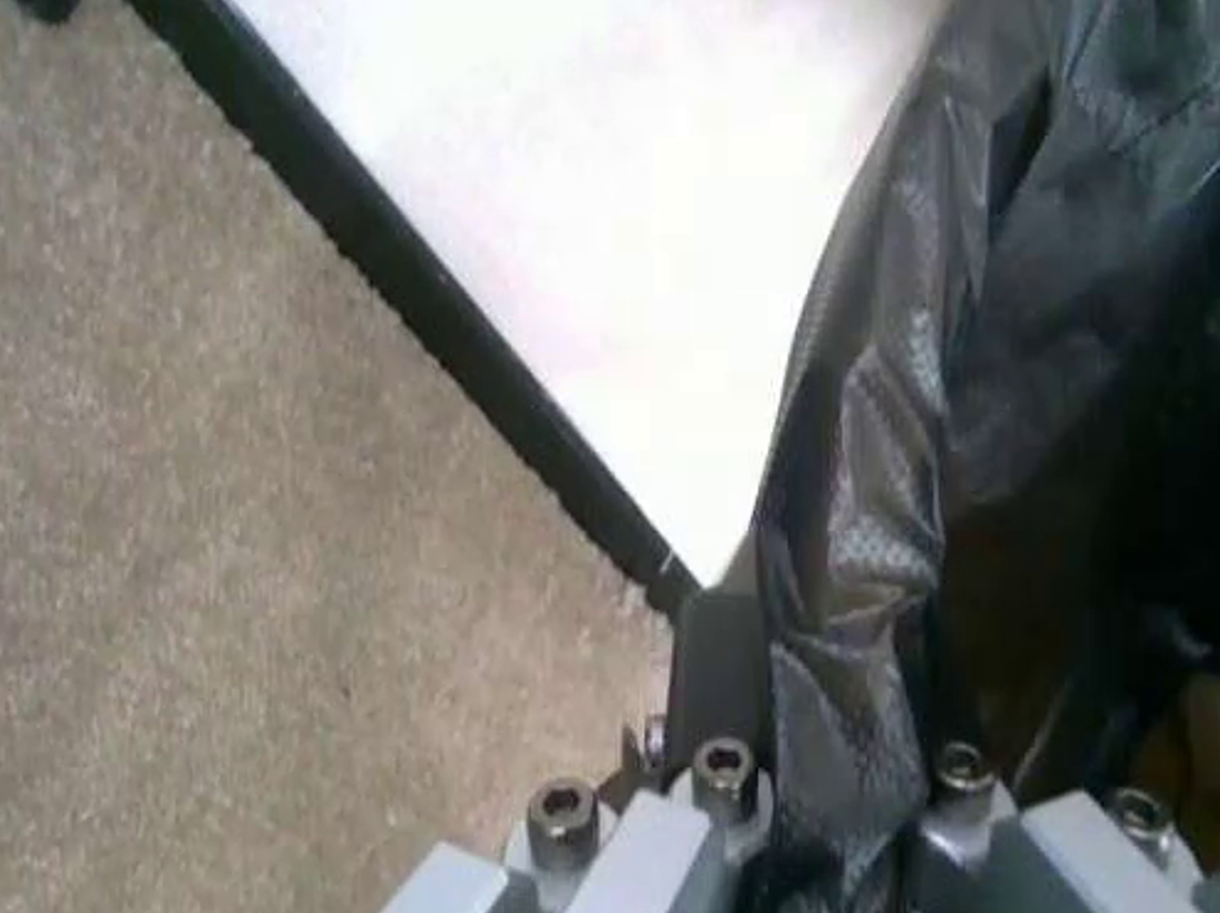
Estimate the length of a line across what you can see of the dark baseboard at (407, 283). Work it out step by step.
Actual size ≈ 4.2 cm
Edges: (387, 301), (436, 259)
Size in the image = √((436 - 387)² + (301 - 259)²) = 65 px
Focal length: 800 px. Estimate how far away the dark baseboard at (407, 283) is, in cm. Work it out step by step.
Distance = focal length × actual size / size in the image = 800 × 4.2 / 65 = 51.7 cm
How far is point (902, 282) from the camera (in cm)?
10.5
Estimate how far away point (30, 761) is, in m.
0.344
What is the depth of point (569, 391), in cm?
54.9
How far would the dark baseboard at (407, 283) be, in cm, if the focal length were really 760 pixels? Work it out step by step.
Distance = focal length × actual size / size in the image = 760 × 4.2 / 65 = 49.1 cm
